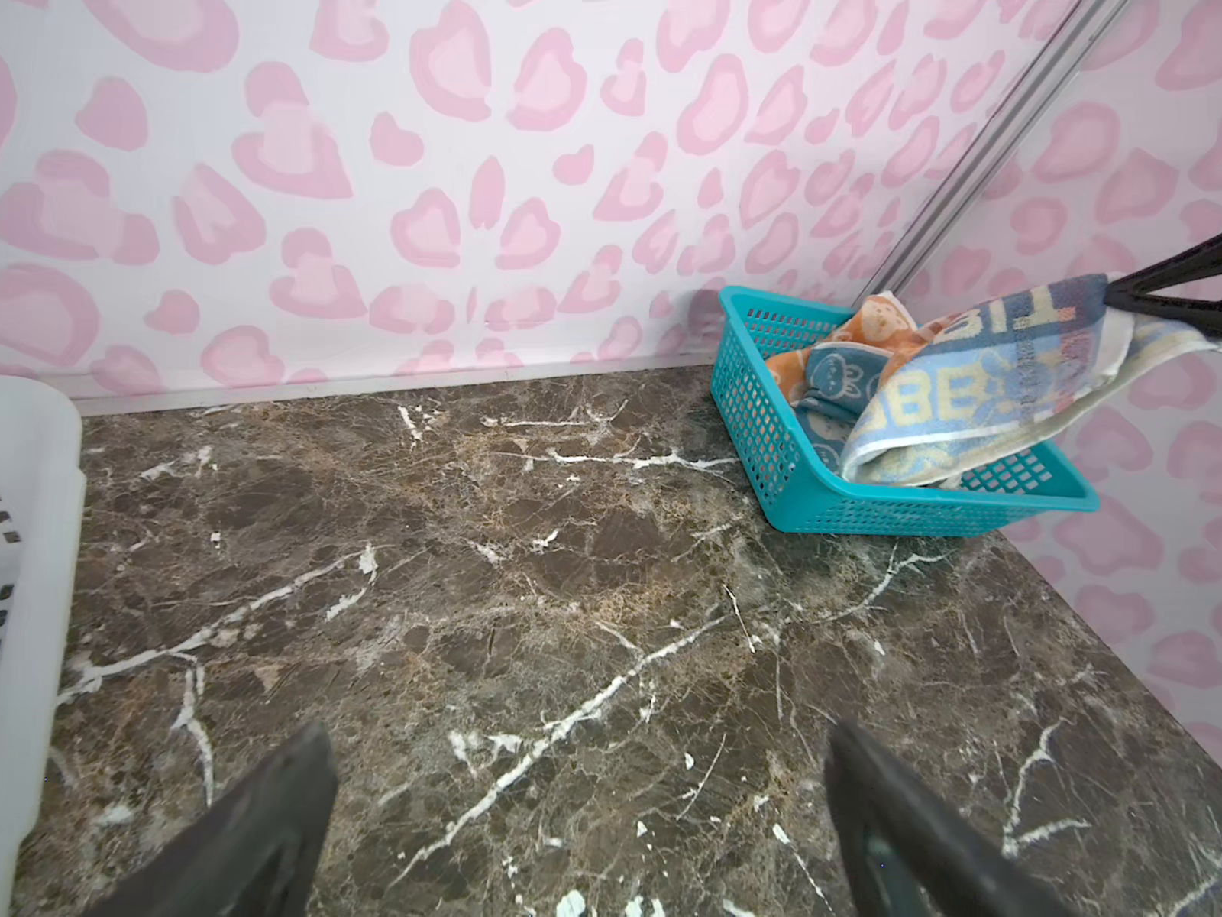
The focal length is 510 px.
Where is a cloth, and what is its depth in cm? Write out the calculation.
Pixel: (1034, 354)
Opposite edges: (998, 299), (1036, 443)
Span in pixels = sqrt((1036 - 998)**2 + (443 - 299)**2) = 149 px
True span ~ 11.0 cm
Distance from the camera = focal length * true span / span in pixels = 510 * 11.0 / 149 = 37.7 cm
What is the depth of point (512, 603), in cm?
37.2
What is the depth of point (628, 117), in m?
0.419
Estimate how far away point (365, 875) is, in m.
0.259
